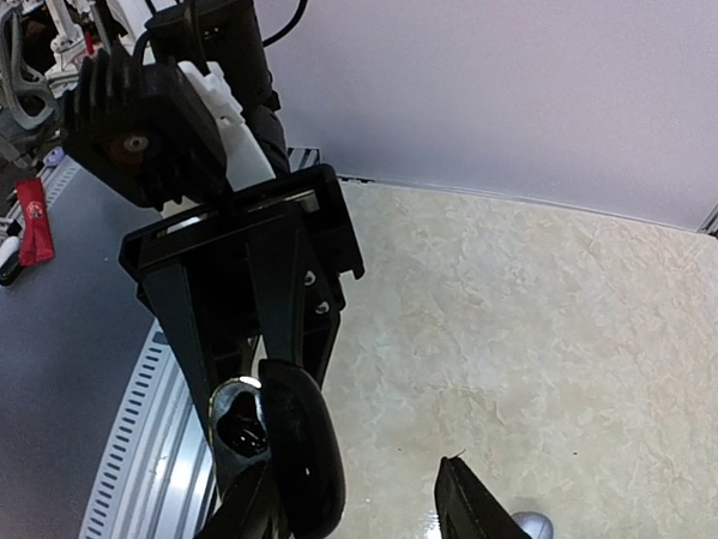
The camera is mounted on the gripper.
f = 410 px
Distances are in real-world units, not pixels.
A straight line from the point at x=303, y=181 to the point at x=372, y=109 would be 43.1 centimeters long.
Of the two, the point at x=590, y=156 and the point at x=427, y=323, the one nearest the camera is the point at x=427, y=323.
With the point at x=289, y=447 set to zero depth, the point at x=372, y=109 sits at 44.9 centimeters.
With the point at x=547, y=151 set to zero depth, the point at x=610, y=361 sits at -13.3 centimeters.
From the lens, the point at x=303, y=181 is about 16.0 centimeters away.
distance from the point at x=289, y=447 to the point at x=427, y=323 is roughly 36.6 centimeters
